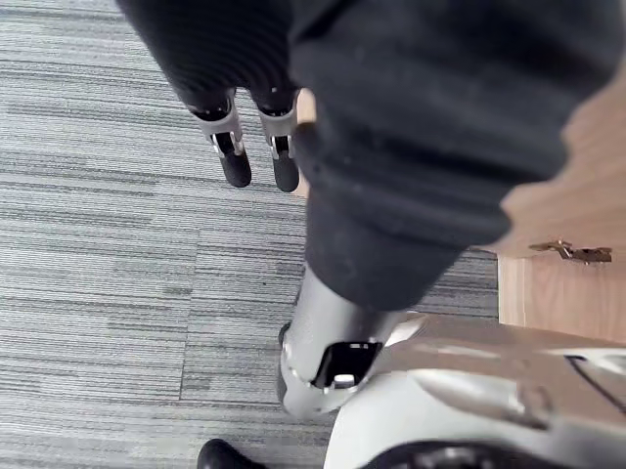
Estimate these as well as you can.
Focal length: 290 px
What's the range from the camera to the spot at pixel x=270, y=356? 553 millimeters
How far is the spot at pixel x=532, y=340 from me, looking through this camera? 141 millimeters
How far does the camera sit from the spot at pixel x=583, y=362? 120 millimeters
How much distance separates the camera from the spot at pixel x=245, y=239? 580 millimeters
